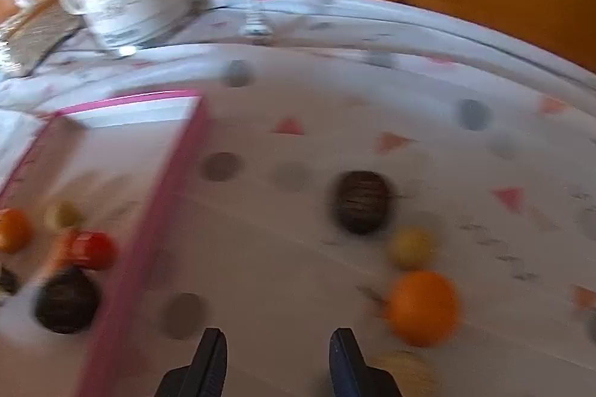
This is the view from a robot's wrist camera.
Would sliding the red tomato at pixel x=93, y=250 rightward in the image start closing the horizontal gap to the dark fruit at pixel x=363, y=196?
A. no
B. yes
B. yes

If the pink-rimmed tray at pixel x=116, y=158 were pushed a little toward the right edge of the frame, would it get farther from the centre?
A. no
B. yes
A. no

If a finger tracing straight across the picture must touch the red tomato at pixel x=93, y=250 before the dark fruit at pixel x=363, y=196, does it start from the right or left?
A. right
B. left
B. left

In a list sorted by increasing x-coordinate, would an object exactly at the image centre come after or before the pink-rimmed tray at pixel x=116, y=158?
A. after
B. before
A. after

